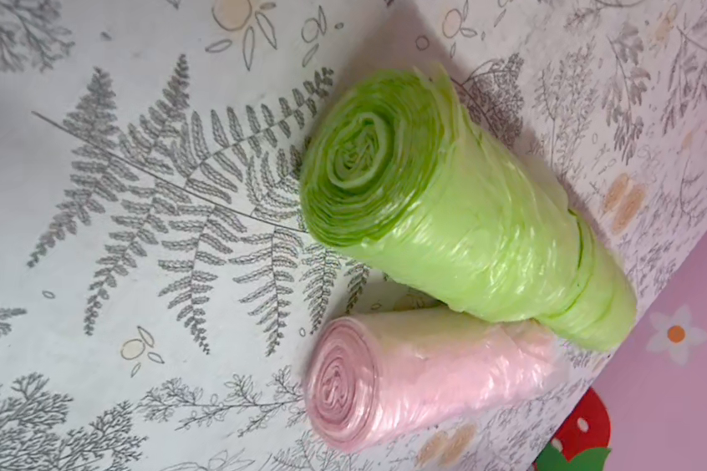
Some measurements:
- I'm wondering how far the outermost pink roll near [409, 369] is from the green roll near [420, 199].
1) 2.2 cm
2) 1.0 cm
3) 9.1 cm
4) 4.4 cm
- 3)
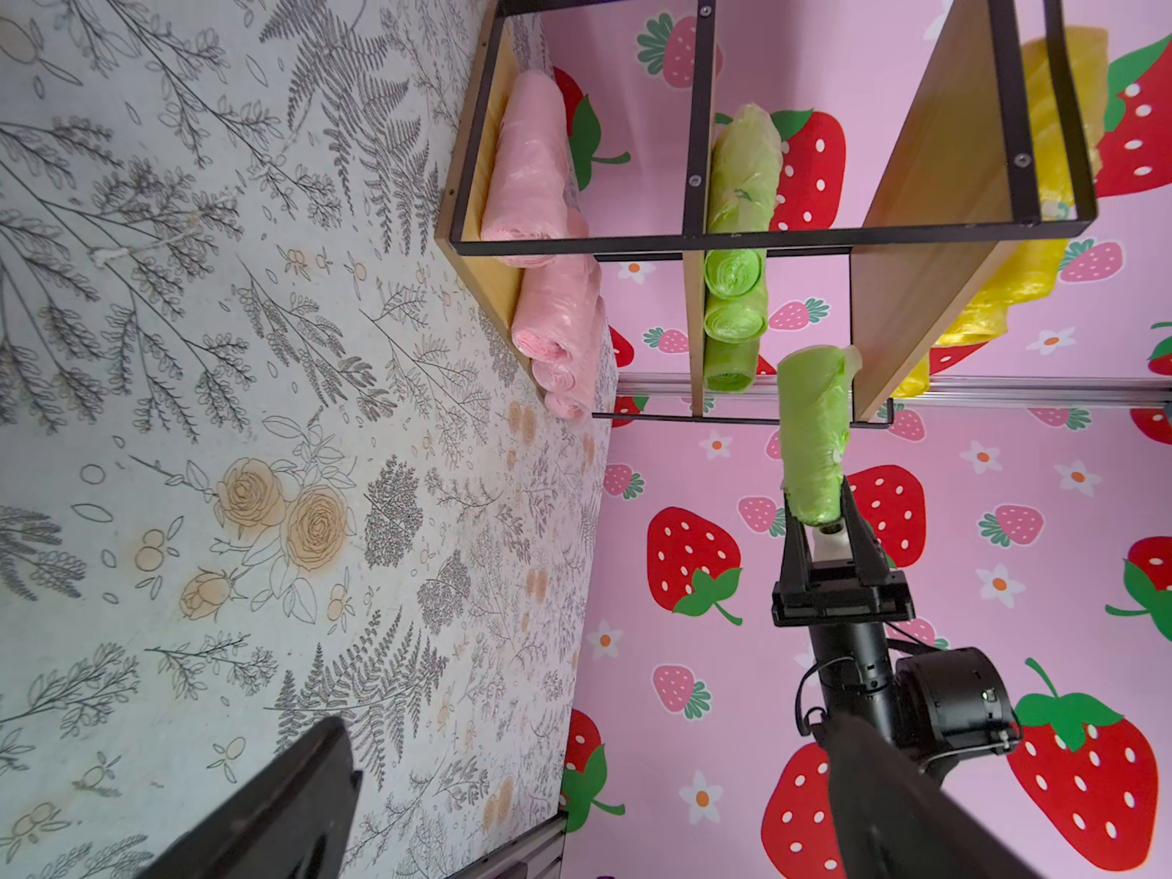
- I'm wondering how far the outermost pink roll near [526, 212] is from the light green roll near [814, 404].
1) 24.0 cm
2) 11.6 cm
- 1)
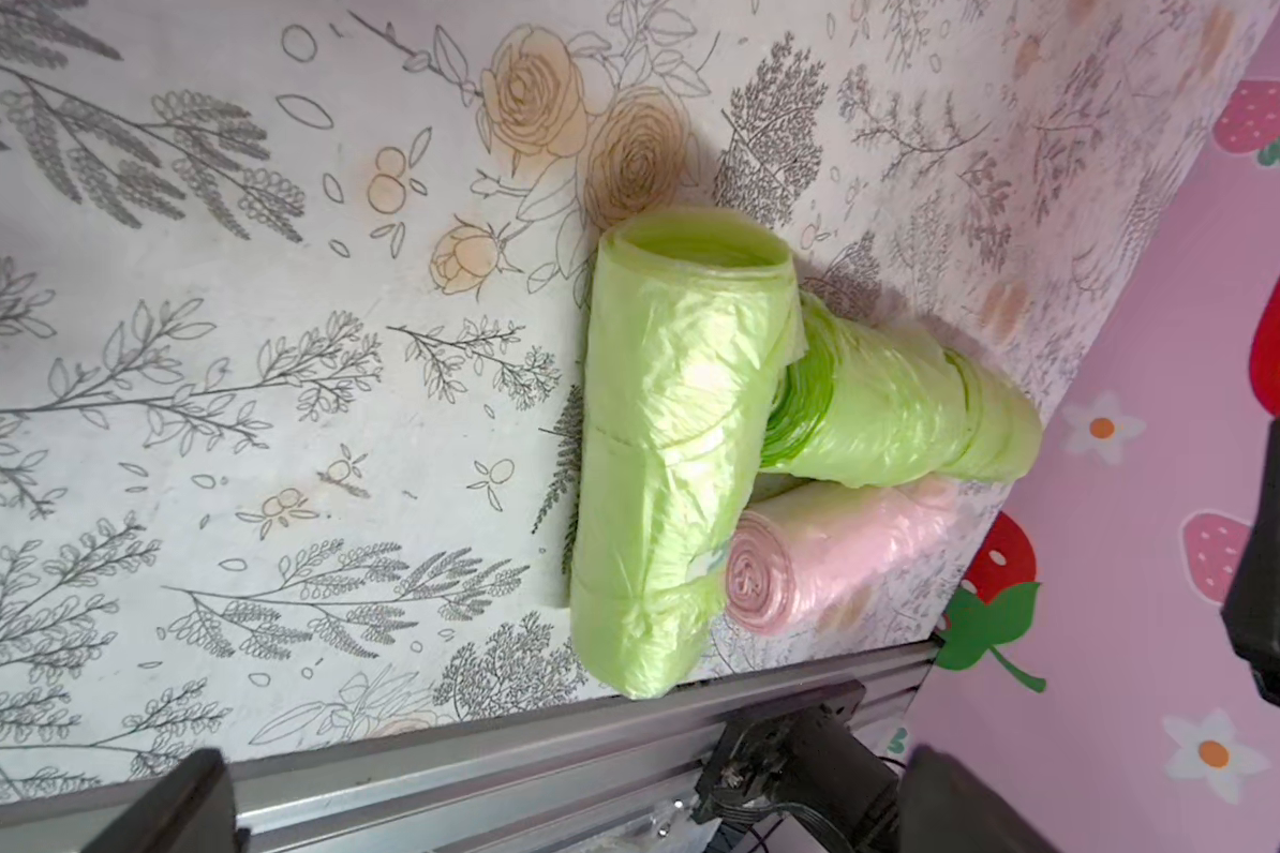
- I'm wondering how far the outermost pink roll near [824, 538] is from the green roll near [696, 287].
1) 17.2 cm
2) 35.0 cm
- 1)
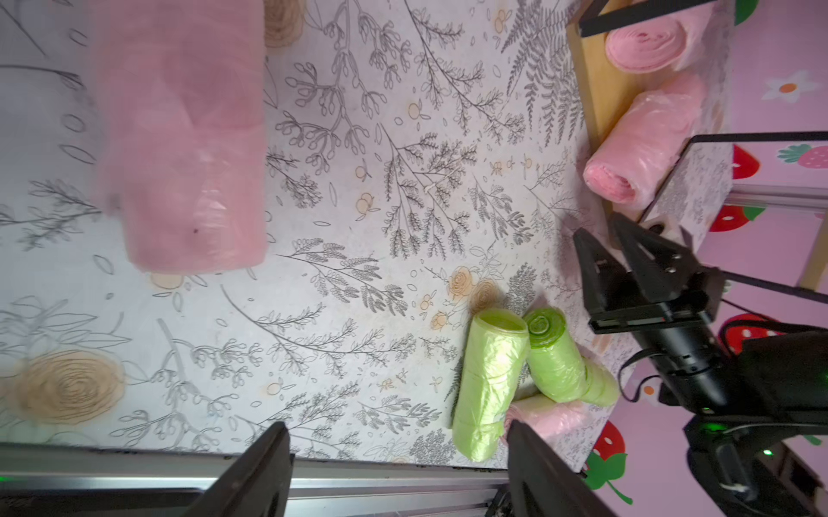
- I'm wondering how far the outermost pink roll near [177, 52] is from the green roll near [498, 334].
1) 25.6 cm
2) 15.4 cm
- 1)
